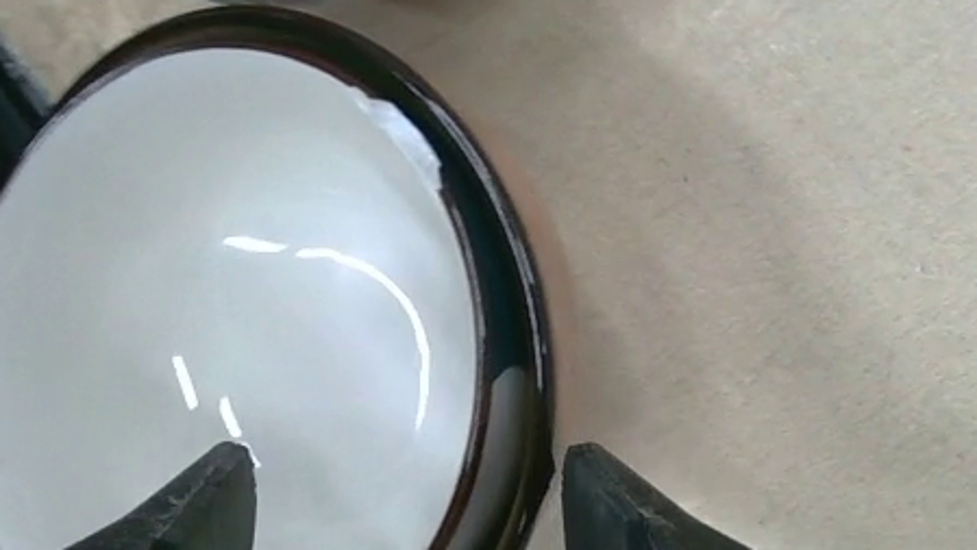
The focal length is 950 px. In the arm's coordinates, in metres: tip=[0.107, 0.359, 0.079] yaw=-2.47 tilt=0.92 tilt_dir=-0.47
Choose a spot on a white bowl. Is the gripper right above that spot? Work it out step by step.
White bowl: at (196, 307)
Where the gripper would land: (565, 409)
Gap right in the picture ≈ -0.051 m
Gap up in the picture ≈ 0.024 m
Picture right, in the arm's axes = (cos(yaw), sin(yaw)) = (cos(-2.47), sin(-2.47)) = (-0.783, -0.622)
Picture up, in the arm's axes = (-sin(yaw), cos(yaw)) = (0.622, -0.783)
Move = gap right · picture right + gap up · picture up = -0.051 · (-0.783, -0.622) + 0.024 · (0.622, -0.783) = (0.055, 0.013) m
Goal = tip + move = (0.107, 0.359) + (0.055, 0.013) = (0.162, 0.372) m
Length of the move = √(0.055² + 0.013²) = 0.057 m
Lined up (within 0.02 m)? 0.057 ≥ 0.02, so no
